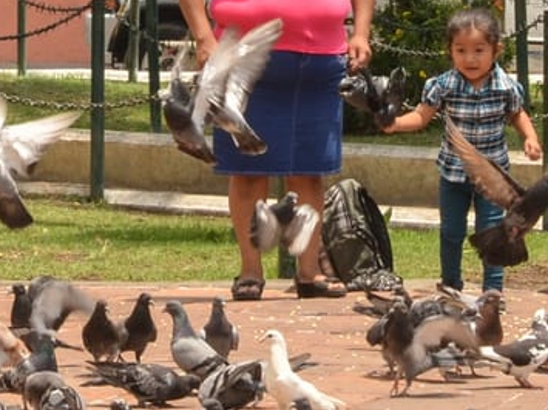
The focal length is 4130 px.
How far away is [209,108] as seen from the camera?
1473 cm

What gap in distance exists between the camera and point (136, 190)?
25887mm

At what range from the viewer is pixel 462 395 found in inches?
522

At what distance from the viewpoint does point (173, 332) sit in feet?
44.7

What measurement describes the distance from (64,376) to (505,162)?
2.86 m

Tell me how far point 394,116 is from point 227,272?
8.57 feet

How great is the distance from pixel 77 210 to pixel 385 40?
345cm

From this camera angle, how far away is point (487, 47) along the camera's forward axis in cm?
1573

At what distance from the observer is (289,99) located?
15.7 m

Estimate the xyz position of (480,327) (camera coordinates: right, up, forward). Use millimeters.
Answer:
(672, -399, 13439)

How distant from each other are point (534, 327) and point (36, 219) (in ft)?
31.4

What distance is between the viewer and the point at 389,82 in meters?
17.0

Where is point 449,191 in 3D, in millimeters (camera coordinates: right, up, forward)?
(678, 51, 15927)

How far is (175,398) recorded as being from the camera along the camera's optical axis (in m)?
12.8

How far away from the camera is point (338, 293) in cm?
1645

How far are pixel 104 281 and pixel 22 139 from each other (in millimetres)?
3289

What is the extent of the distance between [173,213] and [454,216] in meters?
8.42

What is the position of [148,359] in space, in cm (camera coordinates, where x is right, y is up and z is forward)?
(-43, -54, 1431)
